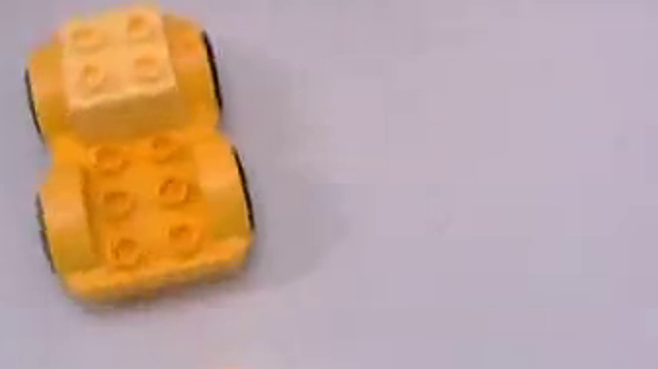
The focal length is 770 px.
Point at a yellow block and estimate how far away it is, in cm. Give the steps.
Position in the image: (120, 73)
Opposite edges: (28, 87), (211, 60)
Size in pixels = sqrt((211 - 28)**2 + (87 - 60)**2) = 185 px
Physical size ~ 5.8 cm
Distance = focal length * physical size / size in pixels = 770 * 5.8 / 185 = 24.1 cm
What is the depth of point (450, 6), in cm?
30.1
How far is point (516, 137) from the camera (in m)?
0.27
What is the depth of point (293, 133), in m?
0.27
